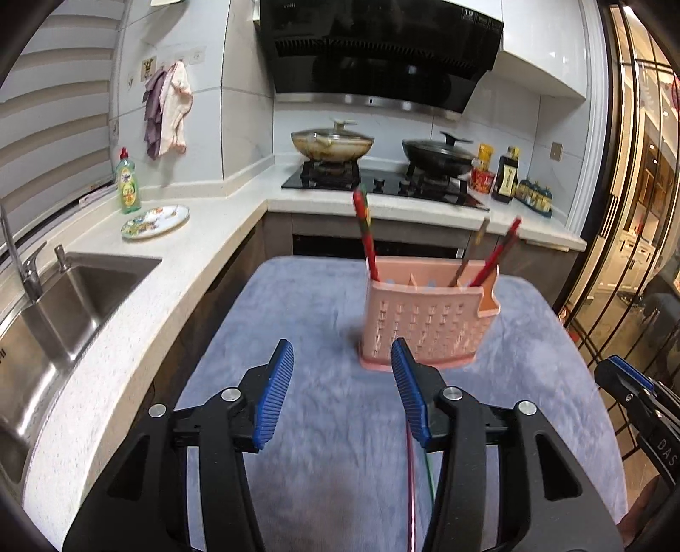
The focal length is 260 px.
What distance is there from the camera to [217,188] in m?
0.724

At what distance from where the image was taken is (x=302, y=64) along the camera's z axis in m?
0.829

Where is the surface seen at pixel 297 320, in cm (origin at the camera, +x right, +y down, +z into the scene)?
(-7.2, 7.5, 42.7)

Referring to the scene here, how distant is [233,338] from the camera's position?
15.11 inches

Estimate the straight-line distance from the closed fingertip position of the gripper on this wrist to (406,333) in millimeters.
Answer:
202

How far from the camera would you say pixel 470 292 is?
0.272m

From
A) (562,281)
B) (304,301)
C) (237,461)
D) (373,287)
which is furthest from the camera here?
(562,281)

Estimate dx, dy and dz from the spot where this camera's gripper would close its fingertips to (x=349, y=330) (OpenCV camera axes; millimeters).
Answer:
(14, 53, 285)

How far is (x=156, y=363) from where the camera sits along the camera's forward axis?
0.273 meters

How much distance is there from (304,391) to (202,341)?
25.1 cm

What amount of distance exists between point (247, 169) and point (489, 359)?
94.7 centimetres

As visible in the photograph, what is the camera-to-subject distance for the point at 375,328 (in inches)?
12.32

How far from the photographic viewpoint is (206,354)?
34.9 centimetres

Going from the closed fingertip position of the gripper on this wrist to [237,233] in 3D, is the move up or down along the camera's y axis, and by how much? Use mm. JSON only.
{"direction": "up", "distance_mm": 130}

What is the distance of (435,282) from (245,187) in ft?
2.505

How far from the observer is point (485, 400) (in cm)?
29.7

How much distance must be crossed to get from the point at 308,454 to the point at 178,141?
2.815 feet

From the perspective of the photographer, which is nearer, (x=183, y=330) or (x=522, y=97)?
(x=183, y=330)

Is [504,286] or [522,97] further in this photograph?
[522,97]

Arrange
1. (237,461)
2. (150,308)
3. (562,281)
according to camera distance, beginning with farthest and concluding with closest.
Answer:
1. (562,281)
2. (150,308)
3. (237,461)

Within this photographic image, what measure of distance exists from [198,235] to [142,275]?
0.564 ft

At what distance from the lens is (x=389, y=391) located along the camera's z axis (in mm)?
321

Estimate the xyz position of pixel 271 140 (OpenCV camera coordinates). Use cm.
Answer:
(-34.5, -67.2, 114.8)

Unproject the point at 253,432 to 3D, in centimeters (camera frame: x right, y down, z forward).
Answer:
(-2.5, 4.6, 6.3)

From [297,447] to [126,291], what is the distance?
0.370 meters

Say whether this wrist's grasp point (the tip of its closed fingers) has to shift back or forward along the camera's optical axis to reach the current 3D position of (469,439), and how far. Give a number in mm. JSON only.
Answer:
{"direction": "back", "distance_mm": 78}

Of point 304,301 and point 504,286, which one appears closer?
point 304,301
